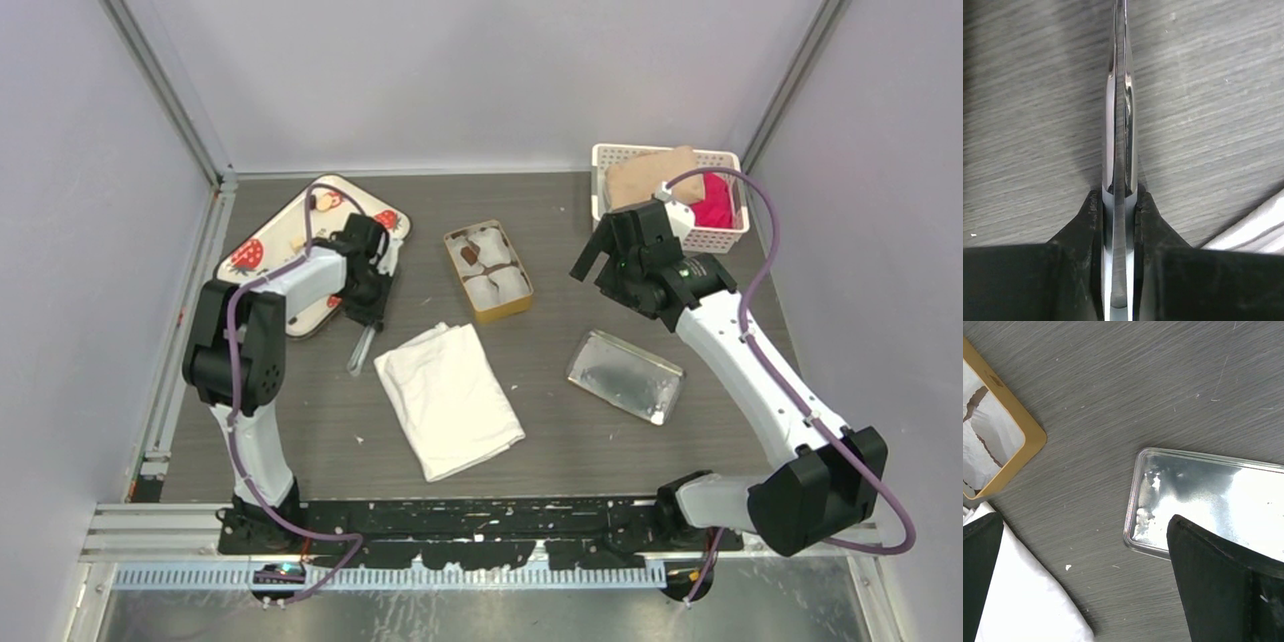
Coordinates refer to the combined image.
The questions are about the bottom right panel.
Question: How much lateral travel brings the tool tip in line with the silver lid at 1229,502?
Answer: 0.153 meters to the right.

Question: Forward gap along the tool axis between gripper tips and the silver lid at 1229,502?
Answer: 0.100 meters.

